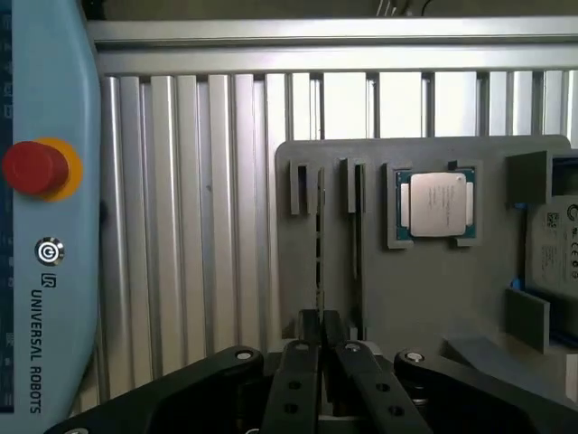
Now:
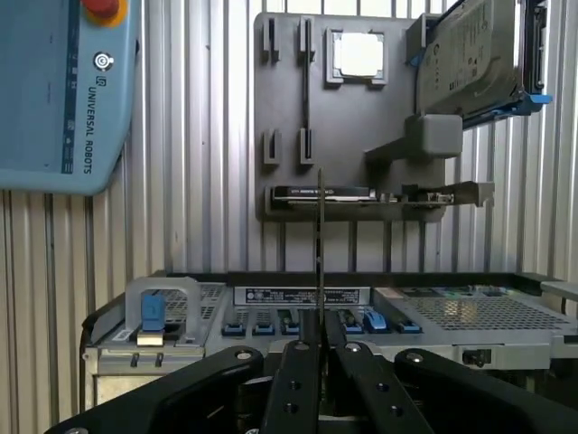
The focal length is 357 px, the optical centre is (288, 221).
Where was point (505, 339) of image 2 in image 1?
out of view
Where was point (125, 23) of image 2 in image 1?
[81, 191]
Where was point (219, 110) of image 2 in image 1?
[229, 283]
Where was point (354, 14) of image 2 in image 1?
[425, 131]
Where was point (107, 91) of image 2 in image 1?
[58, 295]
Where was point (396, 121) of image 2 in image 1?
[492, 292]
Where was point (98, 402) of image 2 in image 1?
out of view
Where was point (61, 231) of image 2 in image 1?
out of view
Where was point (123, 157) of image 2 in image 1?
[95, 354]
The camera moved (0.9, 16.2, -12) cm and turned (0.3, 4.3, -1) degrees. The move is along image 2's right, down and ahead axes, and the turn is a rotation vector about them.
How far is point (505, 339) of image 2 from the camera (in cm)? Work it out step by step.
Match in image 1: out of view, so can't triangulate
Estimated depth ≈ 23.8 cm
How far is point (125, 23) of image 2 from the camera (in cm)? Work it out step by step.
Match in image 1: (81, 191)
Lens distortion: small
With the camera's turn undone = (81, 191) rotated by (-0.3, -4.3, 1) degrees = (44, 187)
Disparity in y = 187 − 23 = 164 px
Pixels from centre = 187 − 221 = -34 px
Depth = (focal length × move down − pixels from centre × move ahead) ÷ disparity = (357 × 16.2 − (-34) × (-12)) ÷ 164 = (5783.4 − 408) ÷ 164 = 5375.4 ÷ 164 = 32.8 cm
